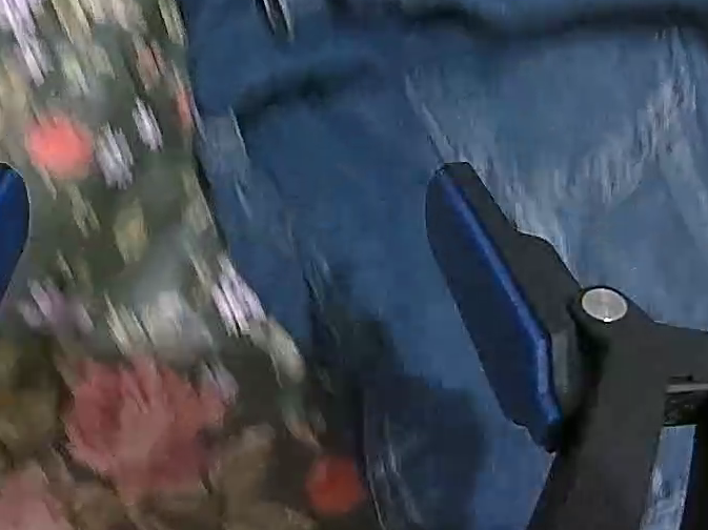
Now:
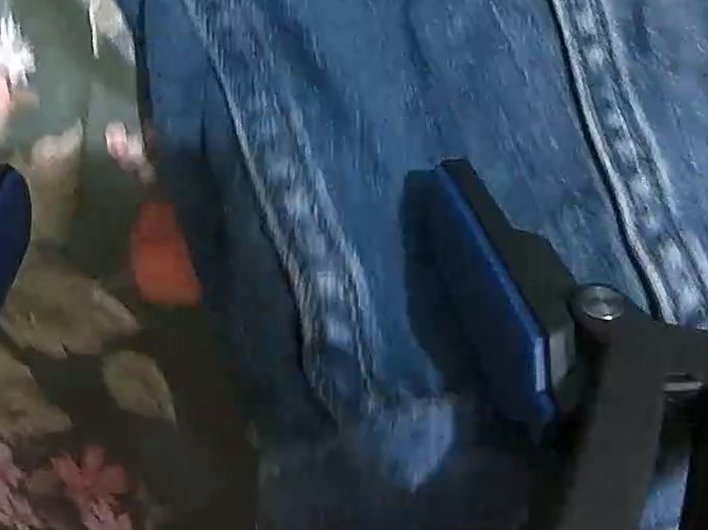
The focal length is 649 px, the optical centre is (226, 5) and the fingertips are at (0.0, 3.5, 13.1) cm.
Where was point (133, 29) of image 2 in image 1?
[303, 366]
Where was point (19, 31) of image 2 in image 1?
[226, 369]
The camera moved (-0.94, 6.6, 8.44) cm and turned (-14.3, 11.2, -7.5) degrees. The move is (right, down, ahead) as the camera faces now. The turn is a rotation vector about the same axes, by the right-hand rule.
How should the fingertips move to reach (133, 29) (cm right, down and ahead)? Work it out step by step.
In image 1: (303, 366)
Lens distortion: too large to triangulate
Depth ≈ 14.0 cm
Right of the camera = (x − centre x) × depth ÷ focal length = (133 − 226) × 14.0 ÷ 649 = -2.0 cm
Down from the camera = (y − centre y) × depth ÷ focal length = (29 − 5) × 14.0 ÷ 649 = 0.5 cm
Offset = (right, down, depth) − fingertips = (-2.0, 0.5, 14.0) − (0.0, 3.5, 13.1) = (-2.0, -3.0, 0.9) cm
Between the fingers? no
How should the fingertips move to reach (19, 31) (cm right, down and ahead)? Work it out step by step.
In image 1: (226, 369)
Lens distortion: too large to triangulate
Depth ≈ 14.0 cm
Right of the camera = (x − centre x) × depth ÷ focal length = (19 − 226) × 14.0 ÷ 649 = -4.5 cm
Down from the camera = (y − centre y) × depth ÷ focal length = (31 − 5) × 14.0 ÷ 649 = 0.6 cm
Offset = (right, down, depth) − fingertips = (-4.5, 0.6, 14.0) − (0.0, 3.5, 13.1) = (-4.5, -2.9, 0.9) cm
Between the fingers? no
